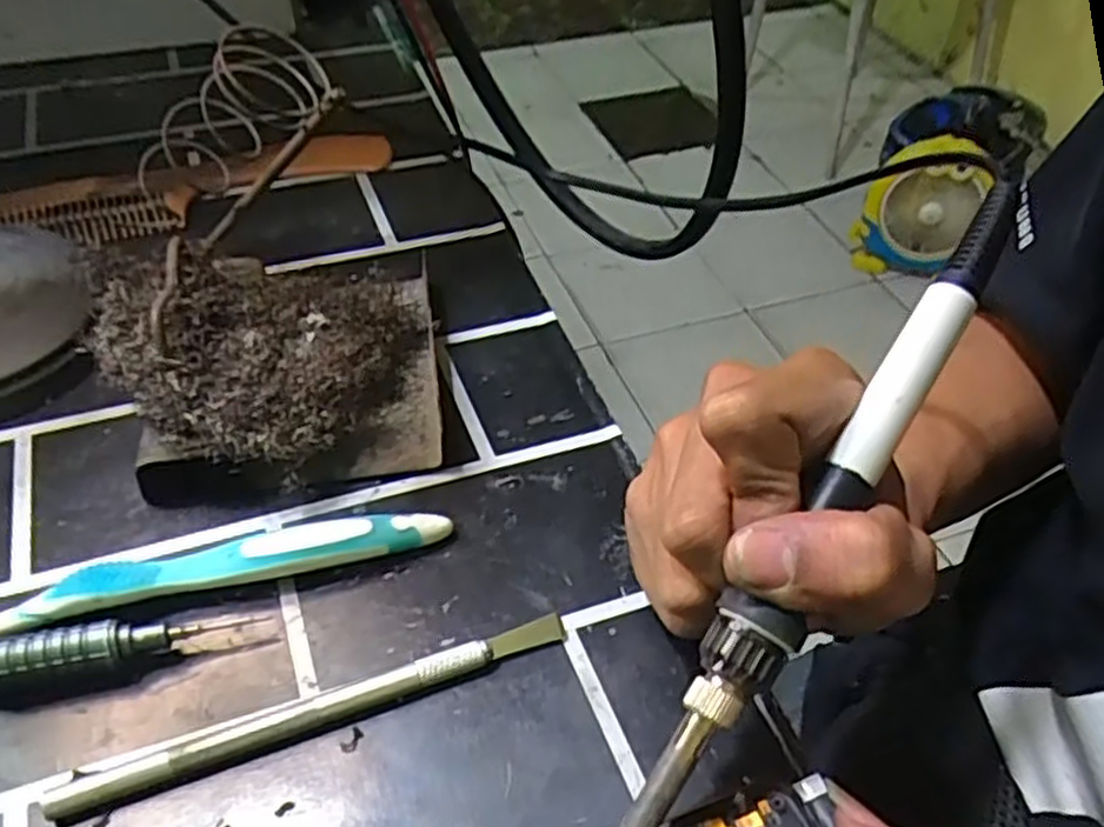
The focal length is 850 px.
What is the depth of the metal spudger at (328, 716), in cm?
23.4
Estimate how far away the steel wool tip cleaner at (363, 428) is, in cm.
29.6
